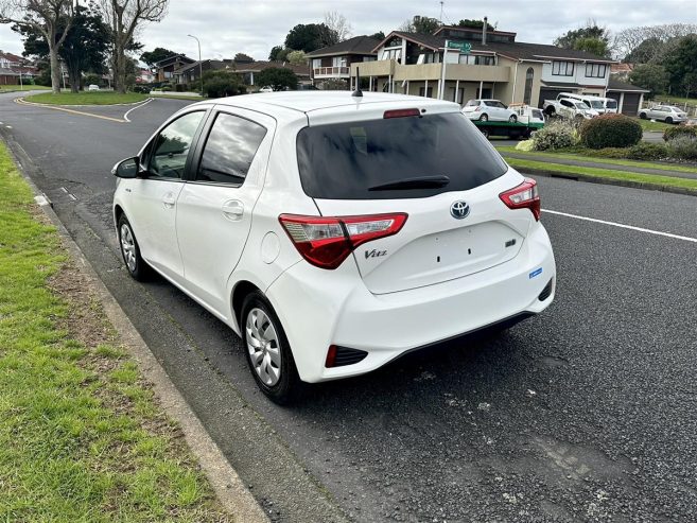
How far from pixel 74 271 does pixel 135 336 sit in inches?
71.0

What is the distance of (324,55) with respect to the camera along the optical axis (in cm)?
6894

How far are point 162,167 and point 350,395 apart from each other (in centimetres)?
248

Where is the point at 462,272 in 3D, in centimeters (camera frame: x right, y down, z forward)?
(63, 6, 327)

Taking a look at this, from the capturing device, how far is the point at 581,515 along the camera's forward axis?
2.56 meters

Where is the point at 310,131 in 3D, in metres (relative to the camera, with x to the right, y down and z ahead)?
(-0.21, -0.72, 3.24)

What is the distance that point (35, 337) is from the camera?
4.04 m

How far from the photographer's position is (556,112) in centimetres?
3981

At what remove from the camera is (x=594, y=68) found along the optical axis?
5497 cm

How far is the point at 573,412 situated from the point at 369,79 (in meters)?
57.2

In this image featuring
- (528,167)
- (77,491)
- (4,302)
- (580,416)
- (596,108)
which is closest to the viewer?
(77,491)

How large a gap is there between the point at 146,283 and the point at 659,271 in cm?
496

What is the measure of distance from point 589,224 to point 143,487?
22.2 feet

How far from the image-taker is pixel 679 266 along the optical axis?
19.1 ft

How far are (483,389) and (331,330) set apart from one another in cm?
120

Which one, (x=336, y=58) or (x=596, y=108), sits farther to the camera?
(x=336, y=58)

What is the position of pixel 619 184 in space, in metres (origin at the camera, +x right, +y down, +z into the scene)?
(5.52, -1.58, 11.96)

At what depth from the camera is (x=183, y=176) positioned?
4309mm

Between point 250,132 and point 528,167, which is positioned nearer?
point 250,132

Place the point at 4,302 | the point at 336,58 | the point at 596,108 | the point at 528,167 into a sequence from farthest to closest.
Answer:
1. the point at 336,58
2. the point at 596,108
3. the point at 528,167
4. the point at 4,302

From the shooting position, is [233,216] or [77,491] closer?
[77,491]

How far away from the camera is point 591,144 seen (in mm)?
21188

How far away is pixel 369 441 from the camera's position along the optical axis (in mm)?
3133
